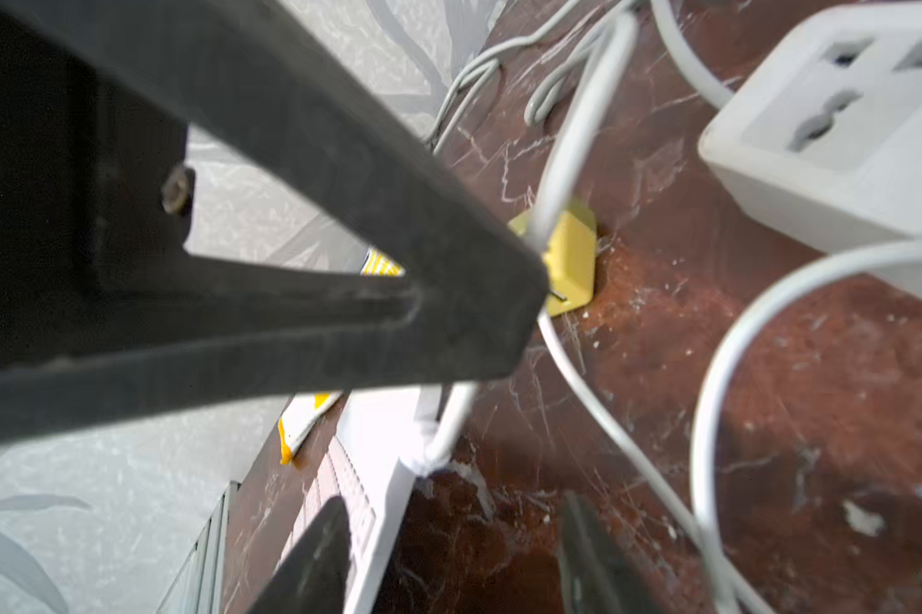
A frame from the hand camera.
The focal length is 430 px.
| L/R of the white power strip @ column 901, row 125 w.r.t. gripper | right |
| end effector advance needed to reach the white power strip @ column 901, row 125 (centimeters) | 3 |
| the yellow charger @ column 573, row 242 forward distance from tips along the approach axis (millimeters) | 106 |
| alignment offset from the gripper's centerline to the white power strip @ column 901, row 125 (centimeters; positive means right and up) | 9, 7 |
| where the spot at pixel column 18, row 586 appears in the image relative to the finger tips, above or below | below |
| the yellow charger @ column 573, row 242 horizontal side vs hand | right |
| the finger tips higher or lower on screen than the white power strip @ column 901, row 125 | lower |
